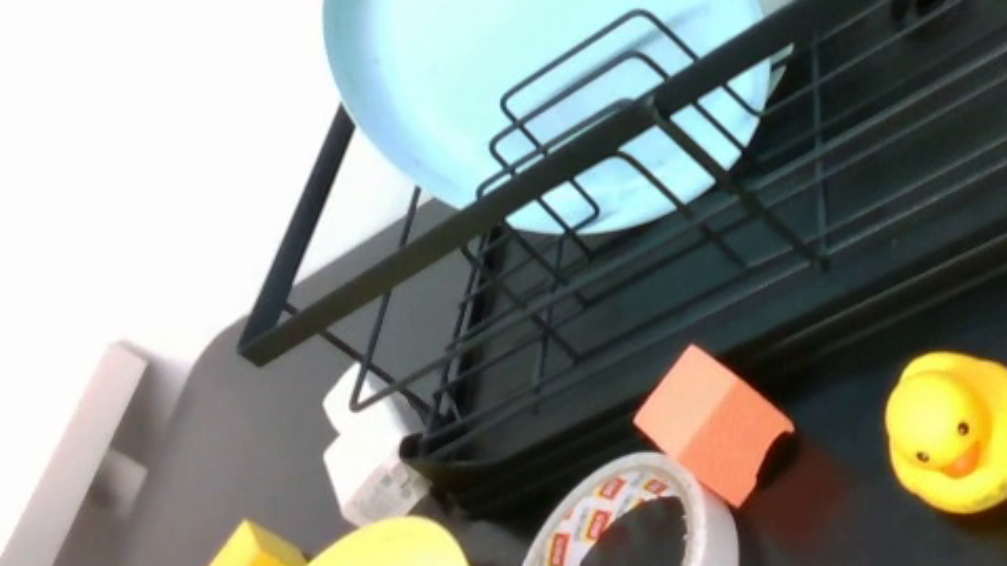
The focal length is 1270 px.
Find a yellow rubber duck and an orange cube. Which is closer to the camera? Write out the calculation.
Yellow rubber duck: pixel (963, 438), depth: about 37.8 cm
Orange cube: pixel (703, 417), depth: about 44.8 cm
Depths: 37.8 < 44.8
Answer: yellow rubber duck
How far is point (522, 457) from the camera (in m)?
0.533
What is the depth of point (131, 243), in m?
0.908
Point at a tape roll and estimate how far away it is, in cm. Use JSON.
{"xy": [638, 480], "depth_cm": 10.2}
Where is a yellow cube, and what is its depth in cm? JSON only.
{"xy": [255, 564], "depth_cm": 60.5}
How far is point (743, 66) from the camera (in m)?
0.396
